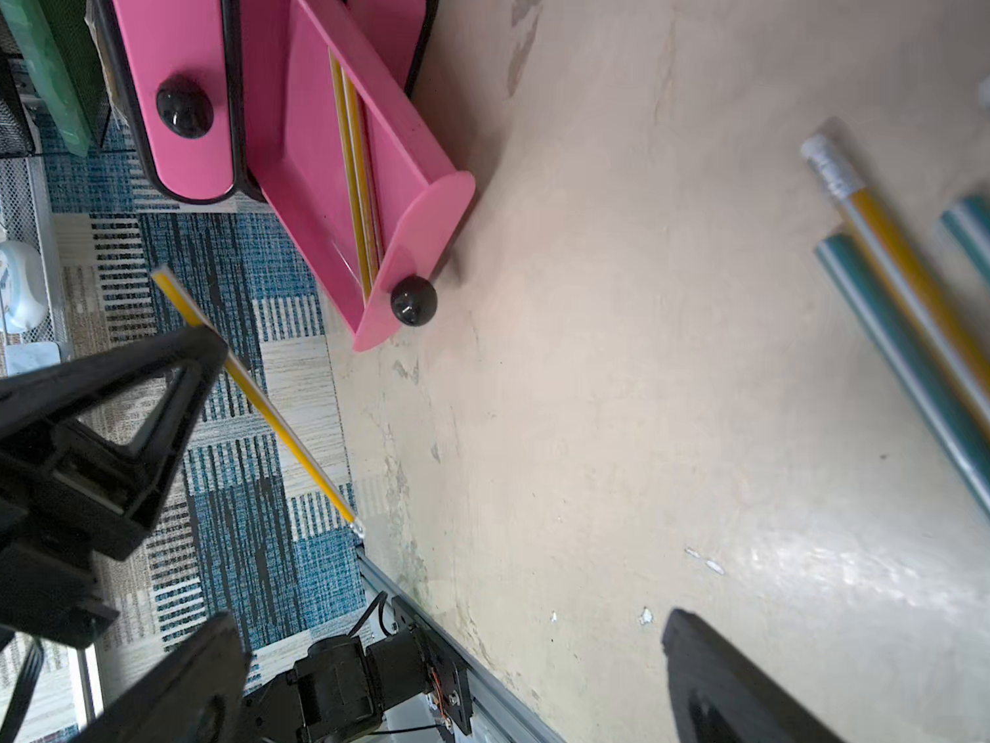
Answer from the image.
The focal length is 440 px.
Q: What is the Euclidean distance from the gripper fingertips to the round black knob near (186, 108), in inches? Roughly is fine.
A: 13 inches
